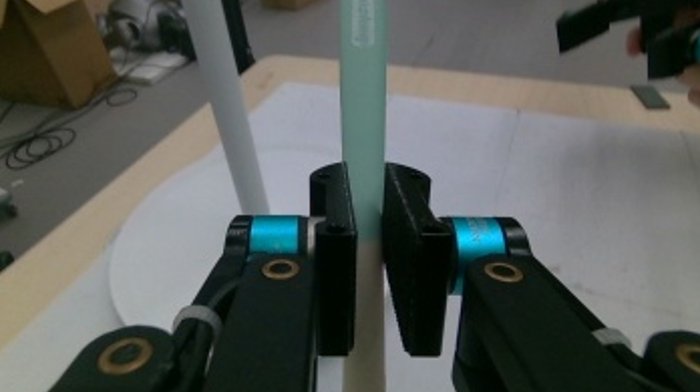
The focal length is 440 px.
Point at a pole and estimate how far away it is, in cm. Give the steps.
Pixel: (218, 91)
Edge pixels: (205, 80), (236, 72)
Span in the image = √((236 - 205)² + (80 - 72)²) = 32 px
True span ≈ 1.7 cm
Depth = focal length × true span / span in the image = 440 × 1.7 / 32 = 23.4 cm
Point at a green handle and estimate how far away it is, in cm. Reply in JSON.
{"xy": [361, 91], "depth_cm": 11.0}
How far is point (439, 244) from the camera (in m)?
0.075
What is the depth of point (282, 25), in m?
2.516
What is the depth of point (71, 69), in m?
1.844
